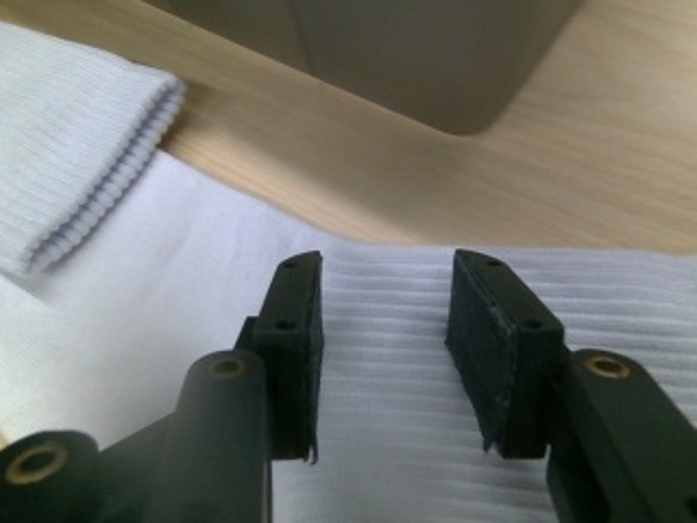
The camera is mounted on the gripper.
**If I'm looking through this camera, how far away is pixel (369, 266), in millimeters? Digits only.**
121

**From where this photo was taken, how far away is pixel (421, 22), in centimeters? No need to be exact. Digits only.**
10

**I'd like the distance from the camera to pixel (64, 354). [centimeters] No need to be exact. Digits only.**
12

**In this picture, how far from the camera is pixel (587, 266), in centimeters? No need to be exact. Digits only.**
11

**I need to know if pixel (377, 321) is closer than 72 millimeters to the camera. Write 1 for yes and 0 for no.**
0

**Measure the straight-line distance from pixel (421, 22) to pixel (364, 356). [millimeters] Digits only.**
75

